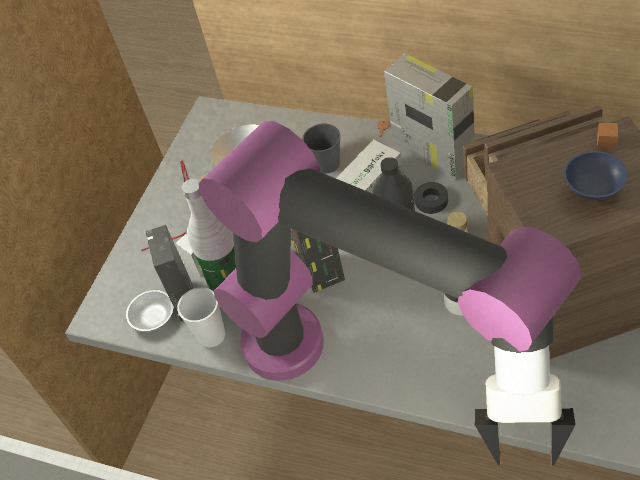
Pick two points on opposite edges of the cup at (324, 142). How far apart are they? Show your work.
Actual span ≈ 9.5 cm
Edge pixels: (314, 125), (338, 166)
Span in pixels = √((338 − 314)² + (166 − 125)²) = 48 px
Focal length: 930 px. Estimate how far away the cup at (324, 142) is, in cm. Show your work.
Depth = focal length × actual span ÷ span in pixels = 930 × 9.5 ÷ 48 = 184.1 cm
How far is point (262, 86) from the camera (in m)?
2.132
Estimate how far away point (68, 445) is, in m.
2.456
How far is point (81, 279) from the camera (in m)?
2.059
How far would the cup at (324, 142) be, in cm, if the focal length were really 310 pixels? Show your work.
Depth = focal length × actual span ÷ span in pixels = 310 × 9.5 ÷ 48 = 61.4 cm
